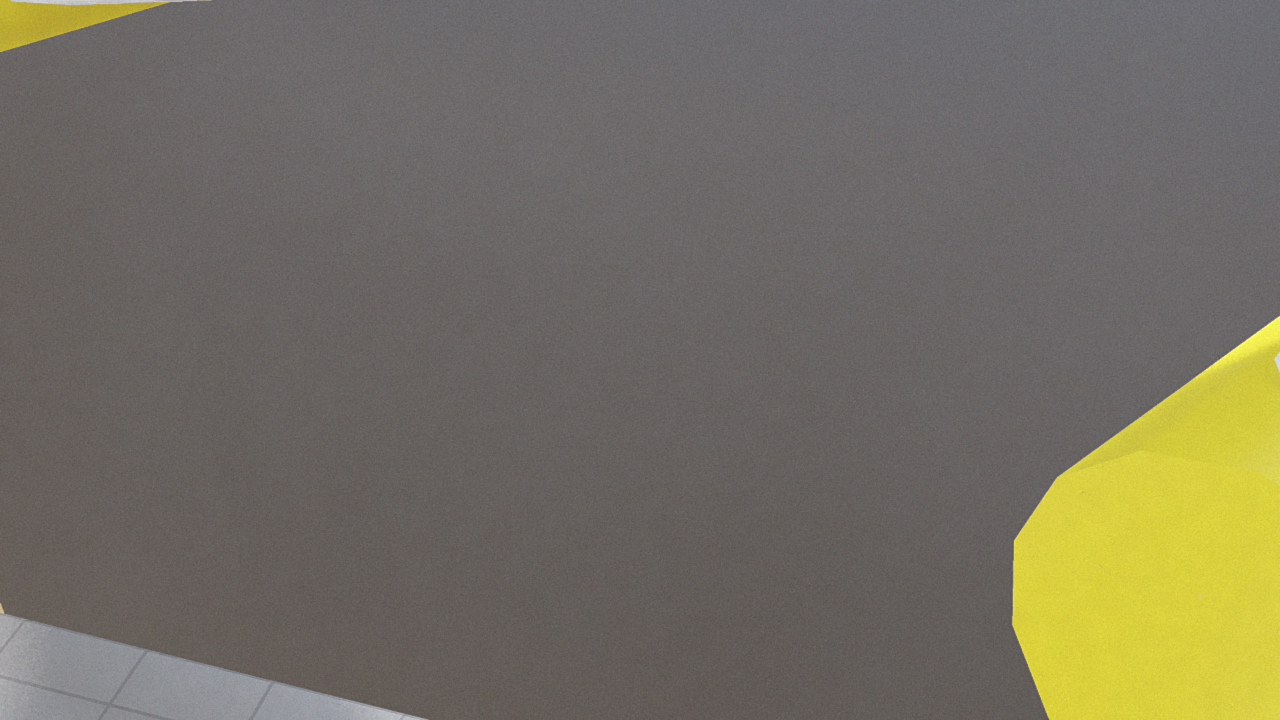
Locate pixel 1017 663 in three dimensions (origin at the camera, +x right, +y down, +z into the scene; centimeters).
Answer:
(17.2, 13.8, 66.2)

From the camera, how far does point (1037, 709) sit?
0.677 m

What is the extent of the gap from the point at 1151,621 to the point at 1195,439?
2.5 centimetres

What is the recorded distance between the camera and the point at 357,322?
64.1 centimetres

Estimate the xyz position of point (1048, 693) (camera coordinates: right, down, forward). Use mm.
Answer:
(55, 45, 196)

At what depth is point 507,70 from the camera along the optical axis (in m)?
0.541

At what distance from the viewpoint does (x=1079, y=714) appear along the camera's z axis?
193mm

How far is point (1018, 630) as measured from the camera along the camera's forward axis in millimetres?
196

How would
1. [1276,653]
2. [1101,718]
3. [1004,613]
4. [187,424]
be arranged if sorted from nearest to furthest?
[1276,653]
[1101,718]
[1004,613]
[187,424]

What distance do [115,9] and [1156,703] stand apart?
19.0 cm

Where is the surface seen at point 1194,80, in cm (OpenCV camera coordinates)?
(18.0, -9.1, 47.4)

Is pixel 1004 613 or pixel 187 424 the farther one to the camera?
pixel 187 424

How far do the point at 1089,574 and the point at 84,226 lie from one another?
1.856ft

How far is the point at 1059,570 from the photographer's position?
0.185 metres

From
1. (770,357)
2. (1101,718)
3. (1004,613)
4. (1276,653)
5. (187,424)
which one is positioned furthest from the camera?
(187,424)

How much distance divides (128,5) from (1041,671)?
17.7 cm

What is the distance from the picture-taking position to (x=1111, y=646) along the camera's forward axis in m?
0.183

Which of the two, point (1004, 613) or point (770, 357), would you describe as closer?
point (770, 357)

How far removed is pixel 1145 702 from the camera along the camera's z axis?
0.182 m

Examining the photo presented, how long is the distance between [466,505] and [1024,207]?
309mm

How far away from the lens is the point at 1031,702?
675mm

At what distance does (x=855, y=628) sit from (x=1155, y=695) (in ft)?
1.654
